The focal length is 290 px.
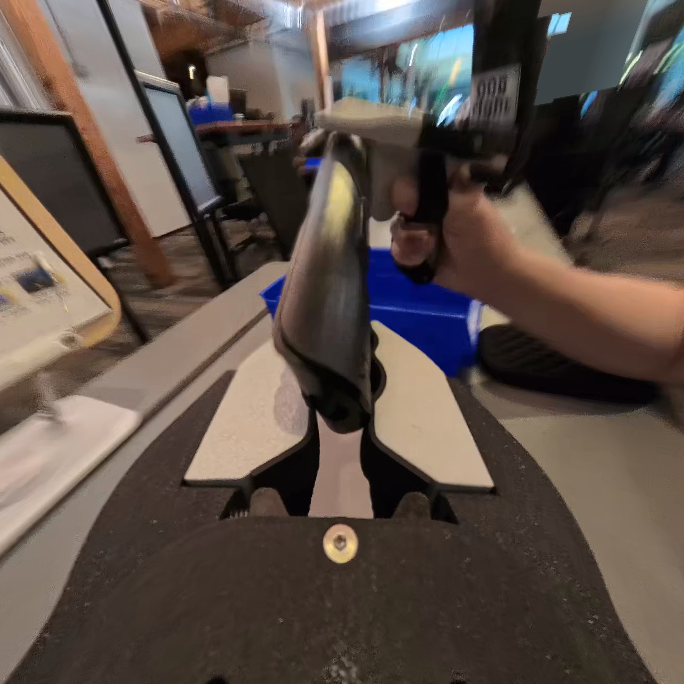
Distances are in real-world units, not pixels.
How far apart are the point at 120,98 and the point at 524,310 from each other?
5851 mm

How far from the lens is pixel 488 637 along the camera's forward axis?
40mm

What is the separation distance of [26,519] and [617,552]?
51.9 cm

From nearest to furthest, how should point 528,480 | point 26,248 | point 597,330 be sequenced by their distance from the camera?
point 528,480 < point 597,330 < point 26,248

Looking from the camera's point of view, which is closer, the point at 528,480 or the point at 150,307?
the point at 528,480

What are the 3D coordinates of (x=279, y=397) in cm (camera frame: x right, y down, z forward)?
(-1.8, 1.6, 8.4)

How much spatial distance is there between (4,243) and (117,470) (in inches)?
9.91

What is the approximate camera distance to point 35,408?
160.3 centimetres

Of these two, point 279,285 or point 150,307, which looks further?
point 150,307

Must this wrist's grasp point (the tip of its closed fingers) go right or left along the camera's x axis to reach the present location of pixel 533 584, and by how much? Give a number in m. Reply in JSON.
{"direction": "right", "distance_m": 0.031}

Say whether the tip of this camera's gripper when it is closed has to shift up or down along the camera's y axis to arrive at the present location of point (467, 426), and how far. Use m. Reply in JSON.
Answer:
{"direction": "down", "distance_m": 0.031}

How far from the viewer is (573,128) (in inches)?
57.06

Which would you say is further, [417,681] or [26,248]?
[26,248]

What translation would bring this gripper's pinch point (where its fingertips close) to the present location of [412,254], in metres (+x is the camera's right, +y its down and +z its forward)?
(0.054, -0.058, 0.073)

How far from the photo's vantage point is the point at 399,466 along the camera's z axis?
67 mm

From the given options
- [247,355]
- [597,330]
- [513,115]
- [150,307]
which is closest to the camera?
[513,115]

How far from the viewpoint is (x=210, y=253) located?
183.5cm

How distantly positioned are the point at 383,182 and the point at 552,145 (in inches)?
77.17

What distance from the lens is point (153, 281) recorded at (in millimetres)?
2797

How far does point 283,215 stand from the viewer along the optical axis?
1300mm

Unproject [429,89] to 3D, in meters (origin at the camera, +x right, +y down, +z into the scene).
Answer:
(1.490, -4.306, 4.889)

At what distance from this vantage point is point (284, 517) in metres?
0.05

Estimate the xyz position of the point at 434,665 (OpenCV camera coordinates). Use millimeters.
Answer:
(12, 42, 38)

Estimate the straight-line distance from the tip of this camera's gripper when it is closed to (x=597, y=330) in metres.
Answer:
0.26

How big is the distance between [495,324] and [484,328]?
5.5 centimetres

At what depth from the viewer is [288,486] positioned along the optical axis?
0.236 ft

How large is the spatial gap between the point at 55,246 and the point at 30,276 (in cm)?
4.2
